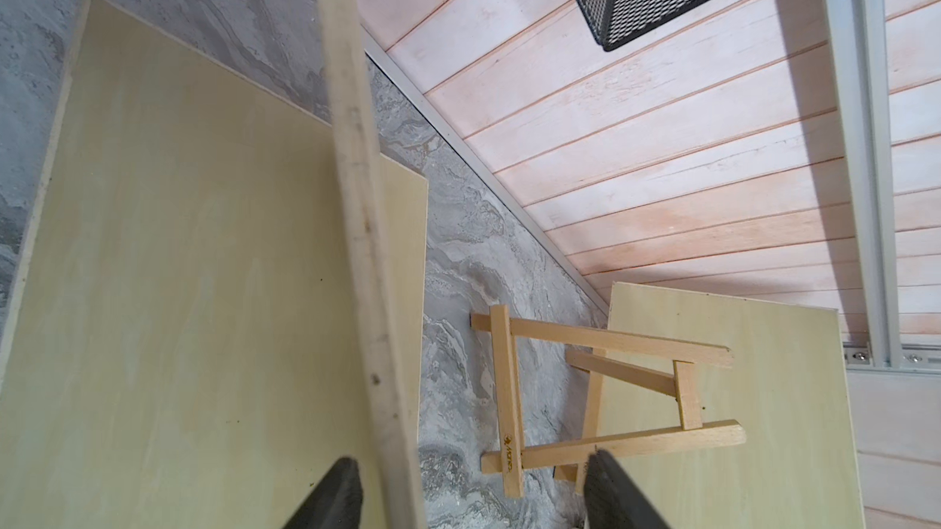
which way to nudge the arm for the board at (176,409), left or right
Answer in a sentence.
Measured against the claw, the board at (176,409) lies left.
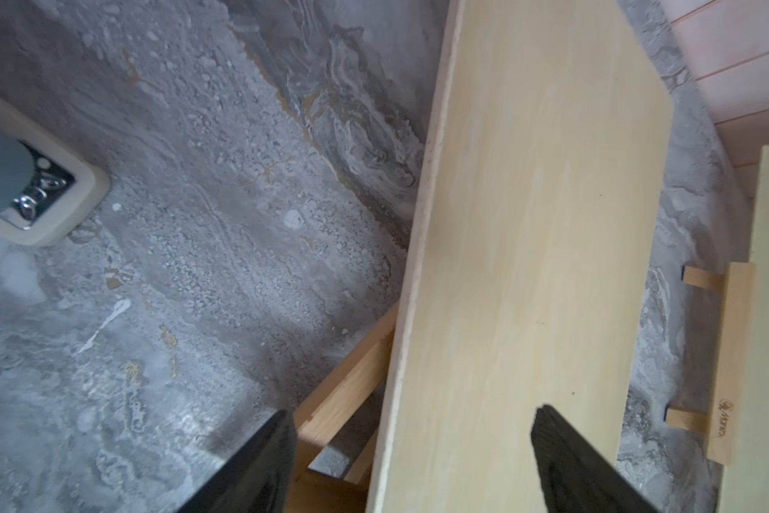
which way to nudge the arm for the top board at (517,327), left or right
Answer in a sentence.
Measured against the claw, the top board at (517,327) lies right.
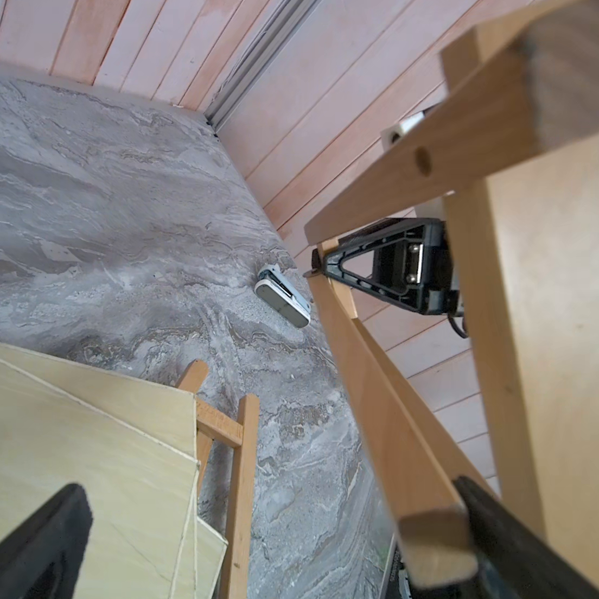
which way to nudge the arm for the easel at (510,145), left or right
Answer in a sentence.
Measured against the claw, the easel at (510,145) lies right.
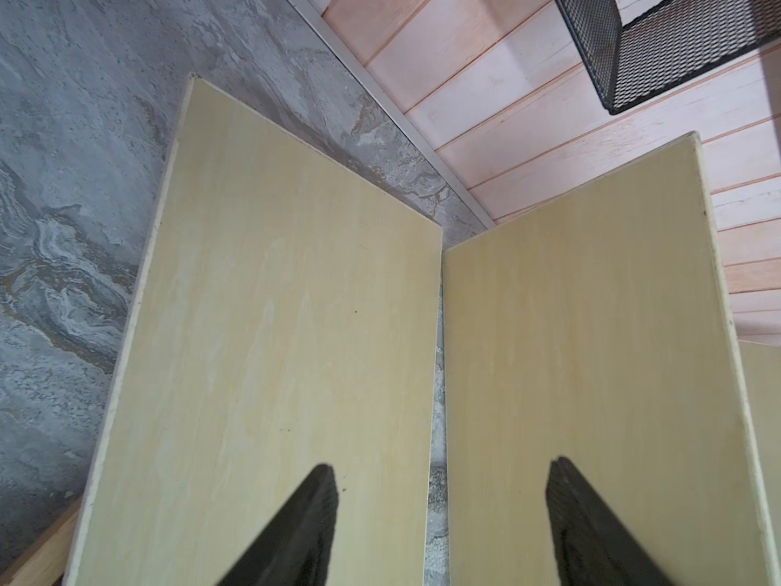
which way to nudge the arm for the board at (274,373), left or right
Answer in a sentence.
Measured against the claw, the board at (274,373) lies left.
